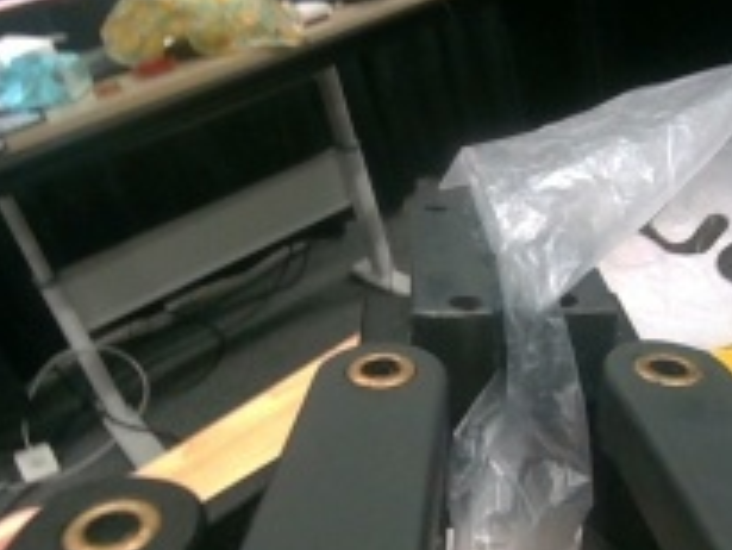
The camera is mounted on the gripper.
Could you work out the distance between the spot at x=37, y=162 and the spot at x=148, y=166 in meters?
0.62
Could you work out the distance between the spot at x=130, y=223 and the spot at x=351, y=191 in meters?
0.52
Could you work out the distance between the spot at x=91, y=66 and the spot at x=133, y=394 in meters?
0.77
Estimate the camera's range to the spot at x=130, y=223. In meters, please.
1.70
Could you estimate how far the spot at x=148, y=166 is from the camera in meters?
1.69
For my depth test, please say which of the spot at x=133, y=394 and the spot at x=37, y=162 is the farther object.
spot at x=133, y=394
